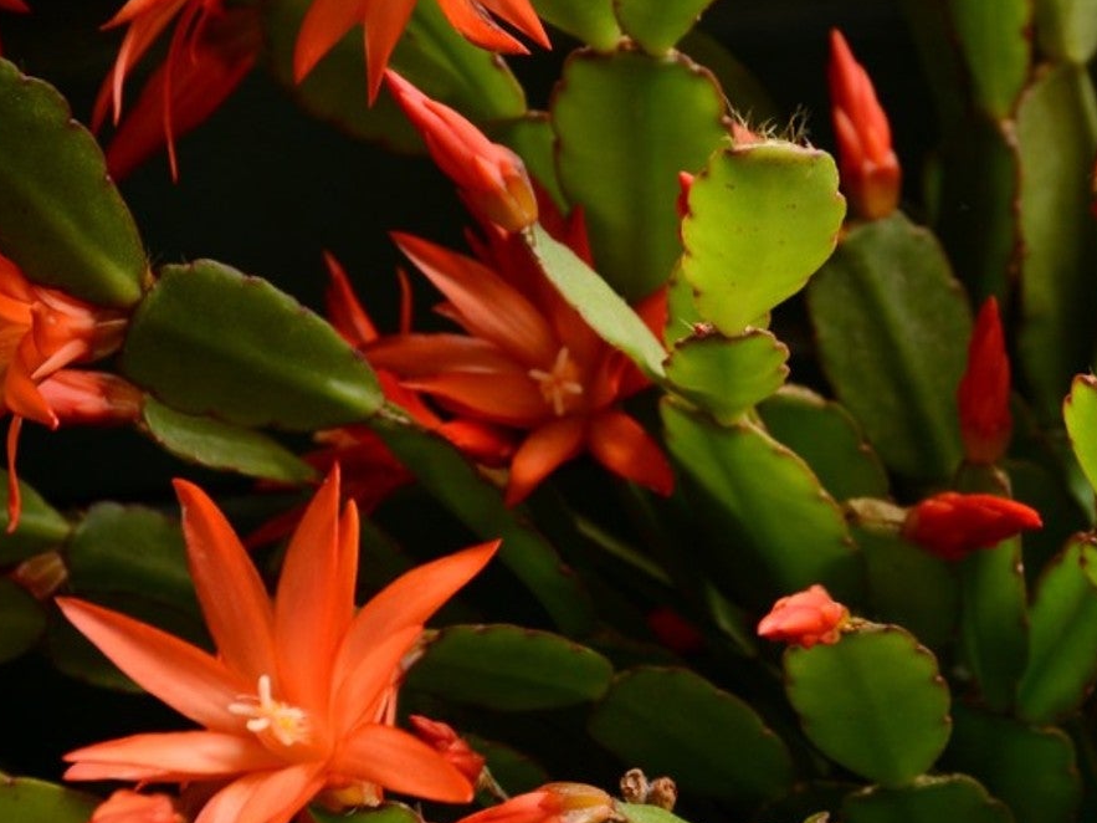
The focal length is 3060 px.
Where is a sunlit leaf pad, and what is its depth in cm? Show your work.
Pixel: (244, 353)
Endpoints: (134, 316), (380, 400)
Apparent size = sqrt((380 - 134)^2 + (400 - 316)^2) = 260 px
Physical size: about 3.0 cm
Depth = focal length * physical size / apparent size = 3060 * 3.0 / 260 = 35.3 cm
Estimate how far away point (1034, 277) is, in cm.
39.1
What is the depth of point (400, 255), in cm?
44.5
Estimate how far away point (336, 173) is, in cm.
44.5
